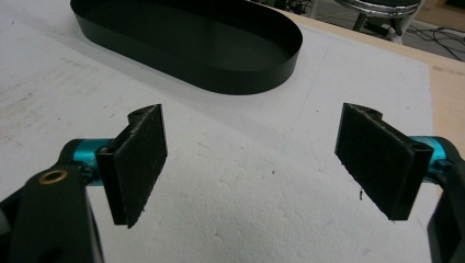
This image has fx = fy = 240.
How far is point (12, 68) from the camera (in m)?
0.244
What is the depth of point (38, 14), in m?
0.320
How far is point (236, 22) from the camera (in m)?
0.336
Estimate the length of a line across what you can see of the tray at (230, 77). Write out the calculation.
True size ≈ 22.7 cm
Edges: (104, 47), (299, 47)
Size in the image = 299 - 104 = 195 px
